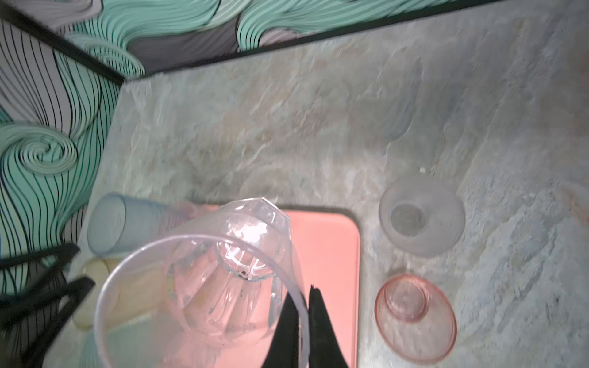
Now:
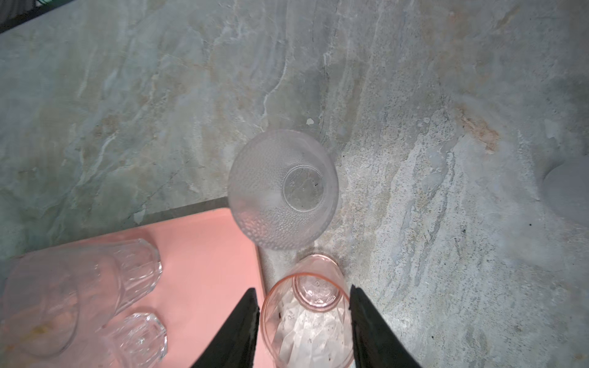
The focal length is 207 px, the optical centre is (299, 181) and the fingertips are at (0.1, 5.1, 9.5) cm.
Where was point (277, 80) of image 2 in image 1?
[401, 134]
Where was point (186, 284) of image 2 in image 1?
[298, 263]
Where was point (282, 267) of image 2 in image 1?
[375, 276]
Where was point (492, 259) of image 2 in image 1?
[584, 335]
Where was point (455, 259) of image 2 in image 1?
[543, 322]
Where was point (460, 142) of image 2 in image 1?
[564, 221]
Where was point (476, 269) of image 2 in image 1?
[566, 339]
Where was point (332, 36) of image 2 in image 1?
[455, 111]
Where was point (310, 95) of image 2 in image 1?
[427, 151]
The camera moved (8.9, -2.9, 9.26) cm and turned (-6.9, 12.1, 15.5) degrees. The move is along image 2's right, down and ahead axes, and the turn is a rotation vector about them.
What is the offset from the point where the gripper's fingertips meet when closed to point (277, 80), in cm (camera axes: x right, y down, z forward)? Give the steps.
Same point in image 1: (401, 134)
Lens distortion: small
Without the rotation = (401, 134) rotated by (6.9, -12.1, -15.5) degrees = (336, 92)
Shift in x = 336 − 277 = 59 px
Pixels from centre = 336 − 299 = 37 px
Depth = (focal length × move right − pixels from centre × move ahead) ÷ shift = (207 × 8.9 − 37 × 9.26) ÷ 59 = (1842.3 − 342.62) ÷ 59 = 1499.68 ÷ 59 = 25.4 cm
Right of the camera ≈ -2.7 cm
Down from the camera ≈ -11.6 cm
From the fingertips = (right, down, depth) − fingertips = (-2.7, -11.6, 25.4) − (0.1, 5.1, 9.5) = (-2.8, -16.7, 15.9) cm
Would closing now pinch that exact spot? no
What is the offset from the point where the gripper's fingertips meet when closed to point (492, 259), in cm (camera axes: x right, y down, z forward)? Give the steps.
Same point in image 1: (584, 335)
Lens distortion: small, but non-square pixels can throw off triangulation
Depth by eye ≈ 20.9 cm
Right of the camera ≈ 19.5 cm
Down from the camera ≈ 7.3 cm
From the fingertips = (right, down, depth) − fingertips = (19.5, 7.3, 20.9) − (0.1, 5.1, 9.5) = (19.4, 2.2, 11.4) cm
Would closing now pinch that exact spot? no
